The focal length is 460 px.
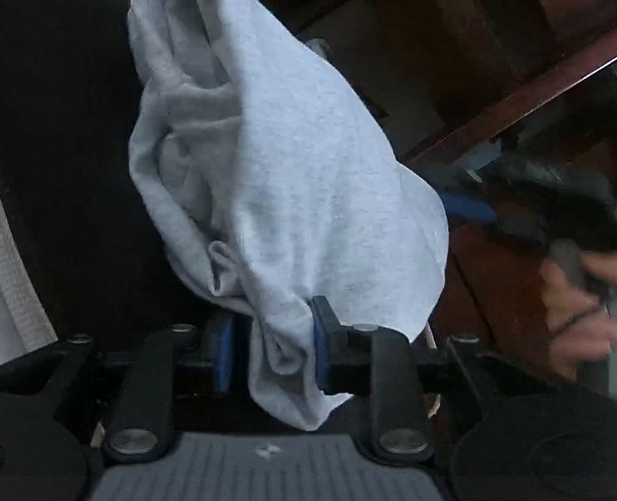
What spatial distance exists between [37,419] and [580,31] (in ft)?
1.648

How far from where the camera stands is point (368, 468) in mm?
58

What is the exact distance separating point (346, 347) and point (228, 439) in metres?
0.046

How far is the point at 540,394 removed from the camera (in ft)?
0.244

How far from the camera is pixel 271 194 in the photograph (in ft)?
0.411

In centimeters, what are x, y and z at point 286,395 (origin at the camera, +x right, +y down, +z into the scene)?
(-0.6, 4.3, 13.0)

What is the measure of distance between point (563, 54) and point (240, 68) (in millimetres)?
398

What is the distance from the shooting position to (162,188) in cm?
13.9

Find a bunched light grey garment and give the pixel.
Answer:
(261, 141)

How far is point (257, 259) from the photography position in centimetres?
12.6

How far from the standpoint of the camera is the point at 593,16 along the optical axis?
353 mm

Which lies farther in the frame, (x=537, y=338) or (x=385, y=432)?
(x=537, y=338)

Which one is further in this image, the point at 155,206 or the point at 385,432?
the point at 155,206

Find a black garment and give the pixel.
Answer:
(45, 114)

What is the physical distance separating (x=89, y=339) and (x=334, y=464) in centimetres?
5.9

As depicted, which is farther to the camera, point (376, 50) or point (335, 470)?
point (376, 50)

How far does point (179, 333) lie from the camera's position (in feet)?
0.319

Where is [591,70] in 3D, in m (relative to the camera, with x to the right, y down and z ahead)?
(0.286, -0.168, 0.367)

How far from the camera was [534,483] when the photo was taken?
2.04 inches
